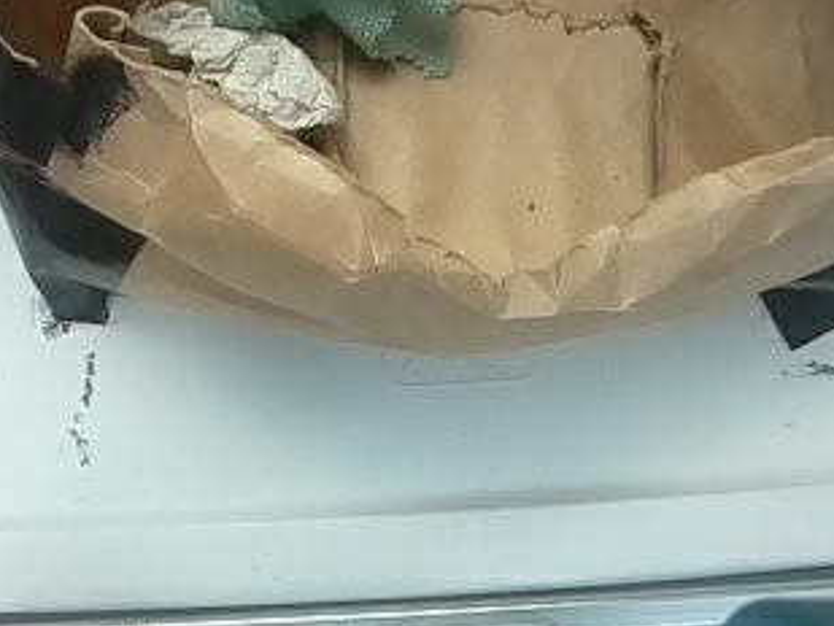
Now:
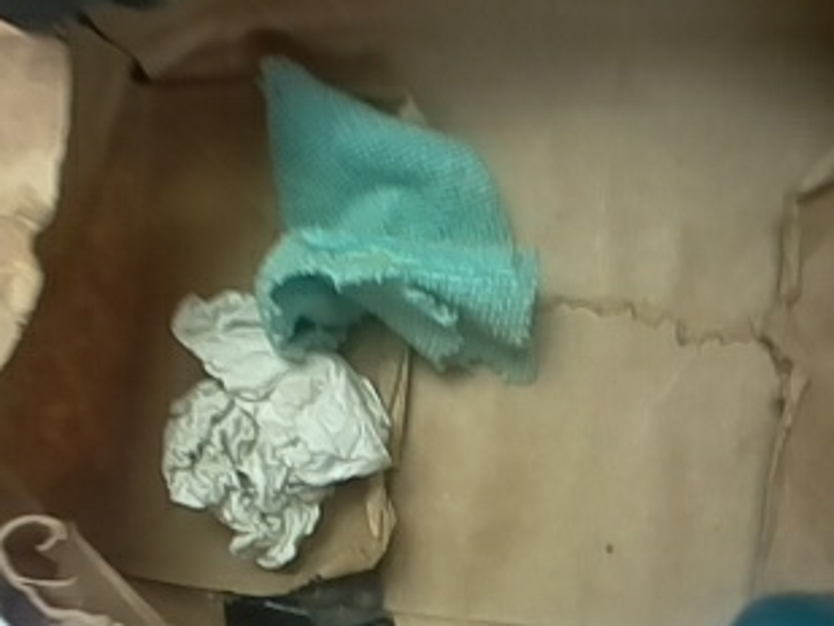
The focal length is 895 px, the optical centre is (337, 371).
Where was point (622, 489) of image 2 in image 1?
[535, 156]
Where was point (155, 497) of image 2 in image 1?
hidden
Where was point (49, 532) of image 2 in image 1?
[119, 20]
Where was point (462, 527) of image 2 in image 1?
[404, 204]
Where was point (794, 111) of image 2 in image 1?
out of view
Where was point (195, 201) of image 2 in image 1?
out of view
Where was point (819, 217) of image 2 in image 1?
out of view
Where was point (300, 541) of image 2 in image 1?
hidden
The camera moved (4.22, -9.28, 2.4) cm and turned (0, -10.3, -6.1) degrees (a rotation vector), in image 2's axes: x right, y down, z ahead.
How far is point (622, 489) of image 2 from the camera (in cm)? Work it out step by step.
In image 1: (535, 156)
Lens distortion: small
Corrected for the turn = (535, 156) rotated by (0, 10.3, 6.1) degrees = (736, 175)
Disparity in y = 175 − 489 = -314 px
Pixels from centre = 175 − 371 = -196 px
Depth = (focal length × move down − pixels from centre × move ahead) ÷ disparity = (895 × (-9.28) − (-196) × 2.4) ÷ (-314) = (-8305.6 − (-470.4)) ÷ (-314) = -7835.2 ÷ (-314) = 25.0 cm
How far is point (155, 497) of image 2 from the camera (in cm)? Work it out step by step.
In image 1: hidden, so can't triangulate
Estimated depth ≈ 26.0 cm
